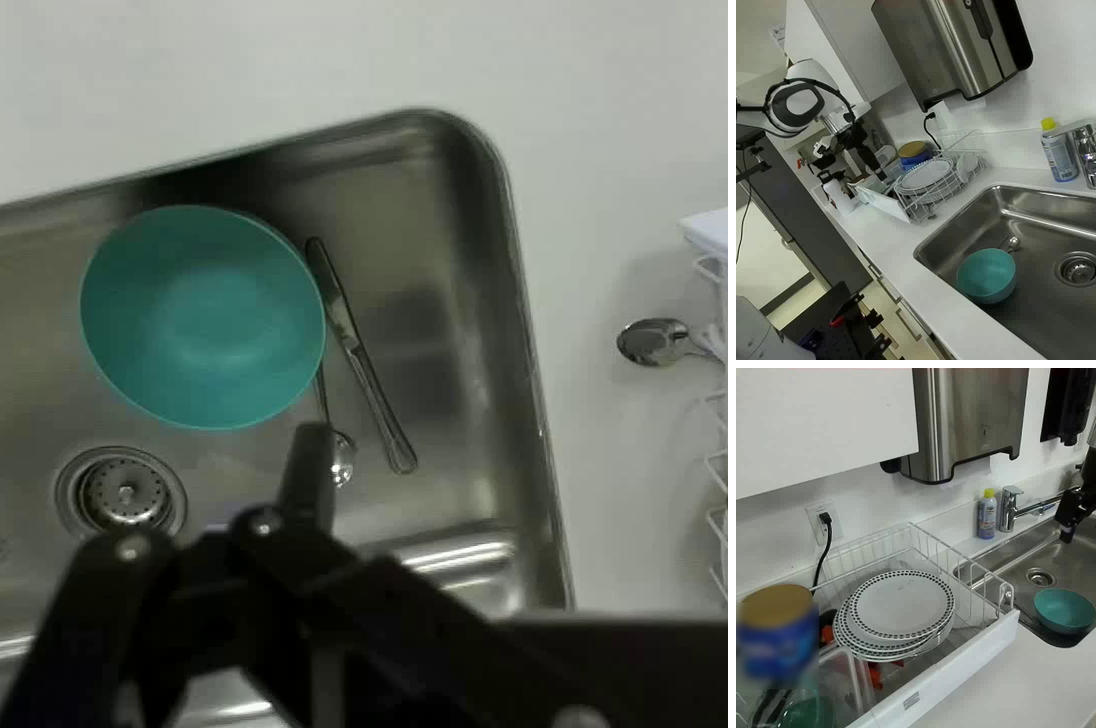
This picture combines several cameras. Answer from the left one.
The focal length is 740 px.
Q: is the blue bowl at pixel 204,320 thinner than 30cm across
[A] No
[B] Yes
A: [B]
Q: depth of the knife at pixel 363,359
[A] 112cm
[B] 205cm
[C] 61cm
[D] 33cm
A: [C]
